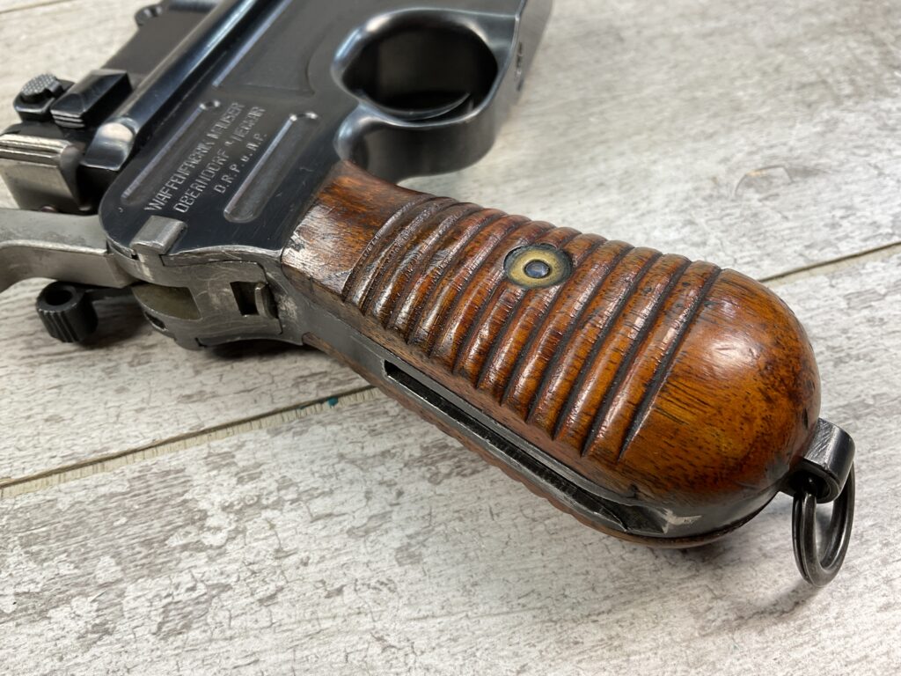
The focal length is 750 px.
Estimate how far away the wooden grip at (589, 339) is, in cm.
13.0
